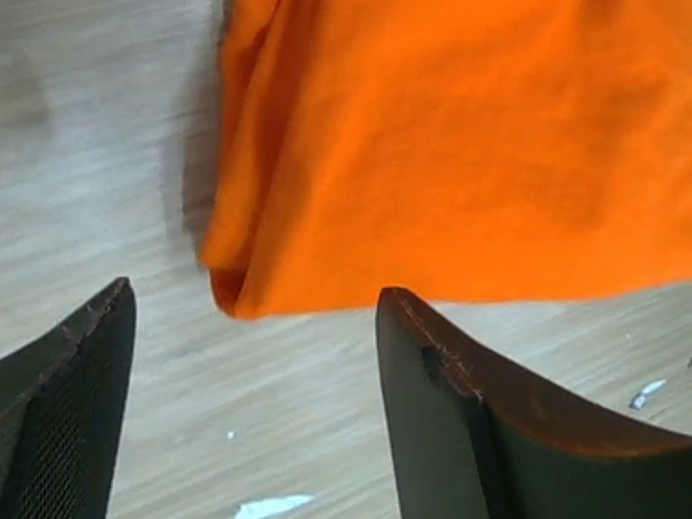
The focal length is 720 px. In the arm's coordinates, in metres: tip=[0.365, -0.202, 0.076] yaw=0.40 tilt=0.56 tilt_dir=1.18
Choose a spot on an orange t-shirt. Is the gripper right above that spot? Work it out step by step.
Orange t-shirt: at (539, 48)
Where the gripper would land: (172, 179)
Gap right in the image ≈ 0.099 m
Gap up in the image ≈ 0.033 m
Image right, in the arm's axes = (cos(yaw), sin(yaw)) = (cos(0.40), sin(0.40)) = (0.921, 0.389)
Image up, in the arm's axes = (-sin(yaw), cos(yaw)) = (-0.389, 0.921)
Move = gap right · image right + gap up · image up = 0.099 · (0.921, 0.389) + 0.033 · (-0.389, 0.921) = (0.078, 0.069) m
Target = tip + move = (0.365, -0.202) + (0.078, 0.069) = (0.443, -0.133) m
Length of the move = √(0.078² + 0.069²) = 0.104 m
Lined up (within 0.02 m)? 0.104 ≥ 0.02, so no
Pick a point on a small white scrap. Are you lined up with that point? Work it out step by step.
Small white scrap: at (252, 512)
Where the gripper would land: (172, 179)
Gap right in the image ≈ 0.026 m
Gap up in the image ≈ -0.160 m
Image right, in the arm's axes = (cos(yaw), sin(yaw)) = (cos(0.40), sin(0.40)) = (0.921, 0.389)
Image up, in the arm's axes = (-sin(yaw), cos(yaw)) = (-0.389, 0.921)
Move = gap right · image right + gap up · image up = 0.026 · (0.921, 0.389) + (-0.160) · (-0.389, 0.921) = (0.086, -0.137) m
Target = tip + move = (0.365, -0.202) + (0.086, -0.137) = (0.451, -0.339) m
Length of the move = √(0.086² + (-0.137)²) = 0.162 m
Lined up (within 0.02 m)? 0.162 ≥ 0.02, so no
